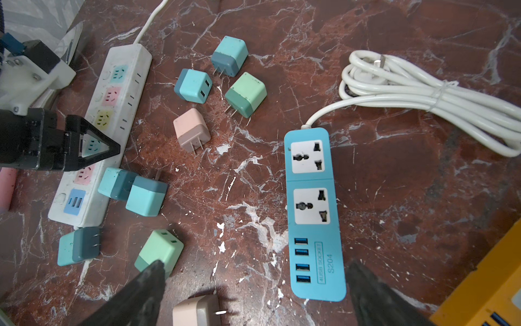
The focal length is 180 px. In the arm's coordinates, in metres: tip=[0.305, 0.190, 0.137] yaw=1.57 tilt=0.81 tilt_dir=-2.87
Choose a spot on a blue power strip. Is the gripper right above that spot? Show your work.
Blue power strip: pixel (317, 273)
Spot straight below the gripper: (285, 246)
Gap right in the picture: about 0.033 m
Gap up in the picture: about -0.019 m
Picture right, in the arm's axes = (cos(yaw), sin(yaw)) = (cos(1.57), sin(1.57)) = (0.001, 1.000)
Picture up, in the arm's axes = (-sin(yaw), cos(yaw)) = (-1.000, 0.001)
Move = gap right * picture right + gap up * picture up = 0.033 * (0.001, 1.000) + (-0.019) * (-1.000, 0.001) = (0.019, 0.033) m
New position = tip + move = (0.305, 0.190) + (0.019, 0.033) = (0.324, 0.223) m
Distance to move = sqrt(0.019^2 + 0.033^2) = 0.038 m
Lined up (within 0.02 m)? 0.038 >= 0.02, so no
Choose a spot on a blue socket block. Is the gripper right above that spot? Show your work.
Blue socket block: pixel (192, 87)
Spot straight below the gripper: (285, 246)
Gap right in the picture: about -0.126 m
Gap up in the picture: about 0.207 m
Picture right, in the arm's axes = (cos(yaw), sin(yaw)) = (cos(1.57), sin(1.57)) = (0.001, 1.000)
Picture up, in the arm's axes = (-sin(yaw), cos(yaw)) = (-1.000, 0.001)
Move = gap right * picture right + gap up * picture up = -0.126 * (0.001, 1.000) + 0.207 * (-1.000, 0.001) = (-0.207, -0.126) m
New position = tip + move = (0.305, 0.190) + (-0.207, -0.126) = (0.098, 0.064) m
Distance to move = sqrt((-0.207)^2 + (-0.126)^2) = 0.242 m
Lined up (within 0.02 m)? 0.242 >= 0.02, so no
